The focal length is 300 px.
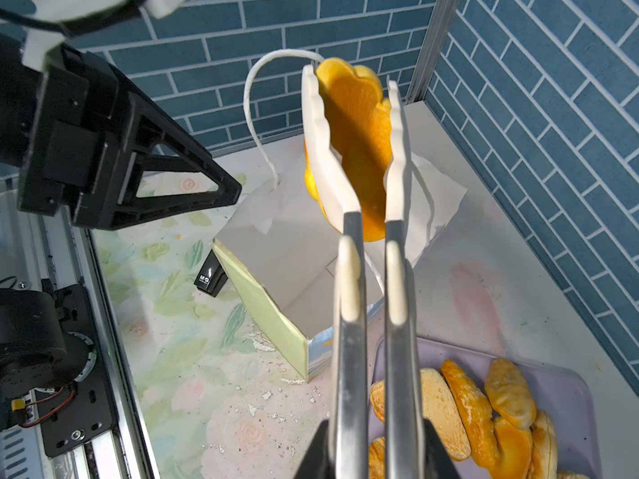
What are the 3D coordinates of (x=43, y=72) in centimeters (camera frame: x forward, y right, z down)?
(15.9, -11.6, -6.6)

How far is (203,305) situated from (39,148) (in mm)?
369

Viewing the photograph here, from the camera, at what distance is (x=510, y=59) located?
1.742 feet

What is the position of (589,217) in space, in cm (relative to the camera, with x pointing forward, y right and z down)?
(46.3, 46.9, -3.8)

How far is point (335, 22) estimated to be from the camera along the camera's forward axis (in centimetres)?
57.1

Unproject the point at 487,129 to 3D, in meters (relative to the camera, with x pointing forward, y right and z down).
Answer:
(0.616, 0.362, -0.220)

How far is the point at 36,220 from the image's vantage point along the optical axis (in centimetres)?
55.3

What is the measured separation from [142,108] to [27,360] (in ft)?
1.018

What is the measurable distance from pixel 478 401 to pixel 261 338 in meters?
0.327

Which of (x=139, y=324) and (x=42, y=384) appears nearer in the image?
(x=42, y=384)

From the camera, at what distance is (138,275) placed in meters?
0.521

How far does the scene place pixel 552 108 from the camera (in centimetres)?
47.9

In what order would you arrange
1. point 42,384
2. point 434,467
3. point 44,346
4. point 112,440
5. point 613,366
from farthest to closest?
point 613,366
point 112,440
point 42,384
point 44,346
point 434,467

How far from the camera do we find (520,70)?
515 millimetres

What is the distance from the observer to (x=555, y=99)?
0.471 m

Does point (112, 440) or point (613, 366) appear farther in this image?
point (613, 366)

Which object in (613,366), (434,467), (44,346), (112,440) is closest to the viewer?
(434,467)

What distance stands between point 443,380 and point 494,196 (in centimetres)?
43.0

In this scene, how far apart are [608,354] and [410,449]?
2.294 ft

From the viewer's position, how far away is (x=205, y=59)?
0.545 meters

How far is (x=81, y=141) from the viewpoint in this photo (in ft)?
0.554

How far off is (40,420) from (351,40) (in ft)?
2.342

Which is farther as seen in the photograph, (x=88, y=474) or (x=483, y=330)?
(x=483, y=330)
